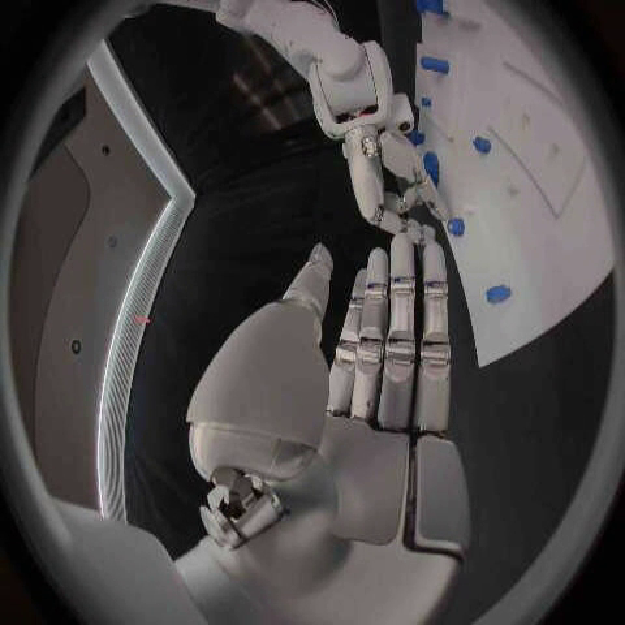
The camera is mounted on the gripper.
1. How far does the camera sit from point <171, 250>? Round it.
Close to 121 cm.
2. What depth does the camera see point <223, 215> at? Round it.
Roughly 121 cm from the viewpoint.
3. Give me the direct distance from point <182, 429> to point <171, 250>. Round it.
The distance is about 121 cm.
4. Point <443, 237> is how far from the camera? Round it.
It's about 26 cm away.
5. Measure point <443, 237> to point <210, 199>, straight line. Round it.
Somewhere around 186 cm.
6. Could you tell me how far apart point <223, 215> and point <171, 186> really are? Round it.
Roughly 67 cm in a straight line.
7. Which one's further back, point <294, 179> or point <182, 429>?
The more distant is point <294, 179>.
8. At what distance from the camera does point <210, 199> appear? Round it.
Estimated at 139 cm.
